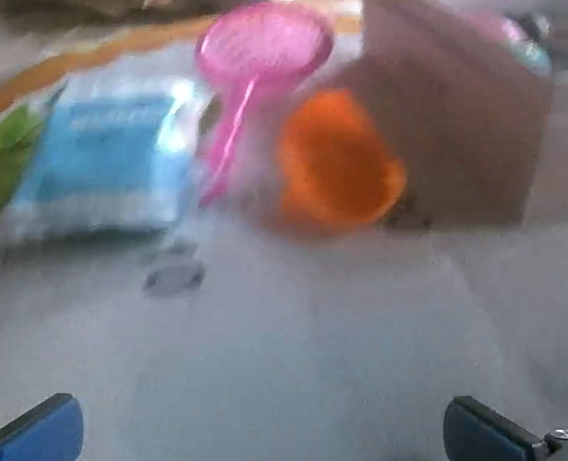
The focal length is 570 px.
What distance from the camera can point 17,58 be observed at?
63.8cm

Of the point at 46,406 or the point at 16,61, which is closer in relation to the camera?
the point at 46,406

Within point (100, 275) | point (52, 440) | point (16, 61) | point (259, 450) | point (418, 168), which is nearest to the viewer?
point (52, 440)

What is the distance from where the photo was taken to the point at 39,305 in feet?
0.671

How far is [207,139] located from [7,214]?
117 millimetres

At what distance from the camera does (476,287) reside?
0.671 feet

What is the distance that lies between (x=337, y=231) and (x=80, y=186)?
104 mm

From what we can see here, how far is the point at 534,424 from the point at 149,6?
2.147 feet

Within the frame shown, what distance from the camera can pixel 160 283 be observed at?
0.212m

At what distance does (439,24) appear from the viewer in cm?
26.5

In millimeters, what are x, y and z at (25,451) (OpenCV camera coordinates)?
(-51, 44, 98)

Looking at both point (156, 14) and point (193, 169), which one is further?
point (156, 14)

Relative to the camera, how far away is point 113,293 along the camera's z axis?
20.8 centimetres

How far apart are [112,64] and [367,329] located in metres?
0.285

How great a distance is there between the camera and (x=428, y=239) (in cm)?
22.7

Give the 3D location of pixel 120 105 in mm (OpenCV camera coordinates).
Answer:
(-71, -55, 236)

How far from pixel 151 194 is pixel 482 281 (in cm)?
13.0

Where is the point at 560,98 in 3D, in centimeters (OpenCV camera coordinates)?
(10.5, -5.1, 19.4)

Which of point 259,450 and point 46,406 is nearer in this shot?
point 46,406

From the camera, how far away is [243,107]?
290 mm

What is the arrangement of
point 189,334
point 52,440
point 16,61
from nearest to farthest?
point 52,440
point 189,334
point 16,61

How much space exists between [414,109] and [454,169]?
2.43 inches

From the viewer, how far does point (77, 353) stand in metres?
0.185
